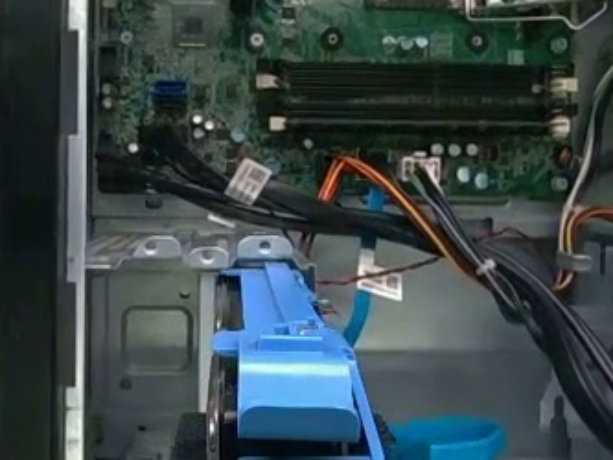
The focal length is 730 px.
Next: point (350, 332) or point (335, 280), which is closer to the camera?
point (350, 332)
Estimate depth: point (315, 243). [cm]
39.5 cm
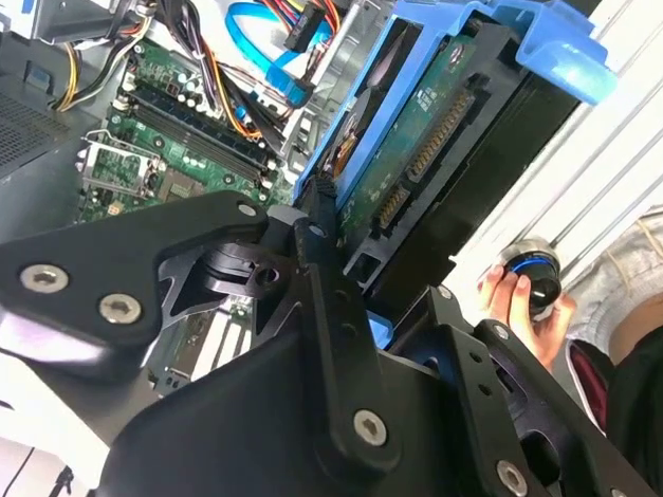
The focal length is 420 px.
Next: point (130, 90) or point (498, 456), which is closer to the camera?
point (498, 456)
Estimate depth: point (275, 360). [cm]
7.5 cm
